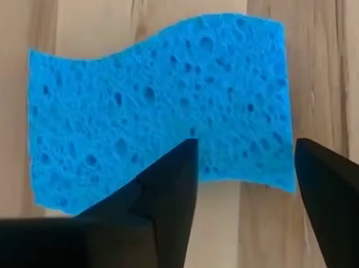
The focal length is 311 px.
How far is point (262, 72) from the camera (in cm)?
11.1
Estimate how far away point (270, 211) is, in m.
0.125
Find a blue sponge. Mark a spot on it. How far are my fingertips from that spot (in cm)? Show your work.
Where the fingertips would meet: at (252, 150), depth ≈ 10.9 cm
Blue sponge: at (161, 111), depth ≈ 11.3 cm
Forward = object depth - fingertip depth = 11.3 - 10.9 = 0.4 cm
Right of the fingertips ≈ -3.3 cm
Down from the fingertips ≈ -1.3 cm
Distance = sqrt(forward^2 + right^2 + down^2) = sqrt(0.4^2 + (-3.3)^2 + (-1.3)^2) = 3.6 cm
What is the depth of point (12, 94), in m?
0.143
